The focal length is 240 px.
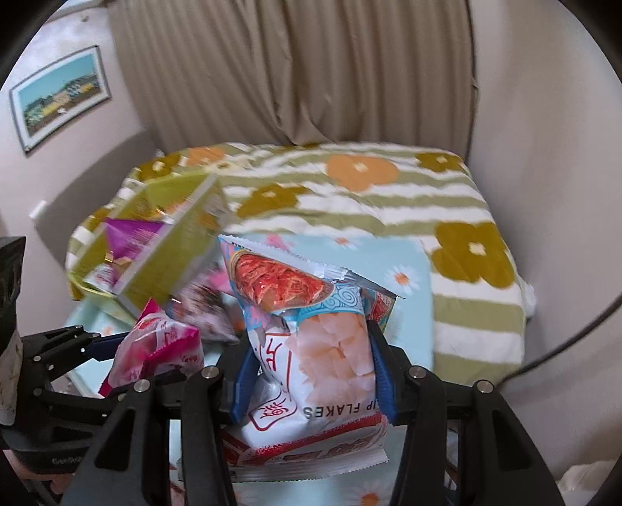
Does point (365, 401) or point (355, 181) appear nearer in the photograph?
point (365, 401)

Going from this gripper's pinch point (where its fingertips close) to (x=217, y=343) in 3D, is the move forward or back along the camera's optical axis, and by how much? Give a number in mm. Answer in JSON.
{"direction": "forward", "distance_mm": 135}

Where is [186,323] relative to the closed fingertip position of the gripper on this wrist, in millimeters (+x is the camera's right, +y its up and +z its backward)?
(-136, -26, -96)

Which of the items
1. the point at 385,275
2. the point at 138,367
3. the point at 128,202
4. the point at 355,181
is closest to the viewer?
the point at 138,367

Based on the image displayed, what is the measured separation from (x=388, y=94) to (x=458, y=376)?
1.190 m

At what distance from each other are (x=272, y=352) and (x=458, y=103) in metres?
1.326

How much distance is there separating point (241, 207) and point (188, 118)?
87.0 cm

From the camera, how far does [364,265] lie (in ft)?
1.056

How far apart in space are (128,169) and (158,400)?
1.536m

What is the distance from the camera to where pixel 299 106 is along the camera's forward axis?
3.136 feet

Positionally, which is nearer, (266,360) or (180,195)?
(266,360)

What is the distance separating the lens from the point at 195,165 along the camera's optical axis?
1.033 metres

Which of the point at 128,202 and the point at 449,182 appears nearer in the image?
the point at 128,202

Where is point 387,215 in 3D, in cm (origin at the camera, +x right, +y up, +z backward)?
(21.4, 14.0, -64.1)

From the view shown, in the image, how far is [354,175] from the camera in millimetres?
773

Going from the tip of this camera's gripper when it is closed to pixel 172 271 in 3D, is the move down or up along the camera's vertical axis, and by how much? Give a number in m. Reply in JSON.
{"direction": "up", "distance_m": 0.028}

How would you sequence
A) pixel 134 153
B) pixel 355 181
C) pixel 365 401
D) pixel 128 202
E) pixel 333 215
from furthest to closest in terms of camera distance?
pixel 134 153 > pixel 355 181 > pixel 333 215 > pixel 128 202 > pixel 365 401

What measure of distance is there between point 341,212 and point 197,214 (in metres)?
0.434

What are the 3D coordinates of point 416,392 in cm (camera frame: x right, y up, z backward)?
(3.5, -4.3, -6.7)

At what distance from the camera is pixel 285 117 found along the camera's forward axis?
3.194 feet

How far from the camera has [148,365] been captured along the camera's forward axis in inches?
4.60

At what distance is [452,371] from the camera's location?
1.244ft

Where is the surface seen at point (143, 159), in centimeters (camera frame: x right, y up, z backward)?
(-105.4, 66.2, -110.3)

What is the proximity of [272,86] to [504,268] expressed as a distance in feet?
3.940

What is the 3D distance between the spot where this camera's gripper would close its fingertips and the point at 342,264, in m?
0.208

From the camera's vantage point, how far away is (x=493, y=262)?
450mm

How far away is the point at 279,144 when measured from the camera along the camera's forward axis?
1.188 meters
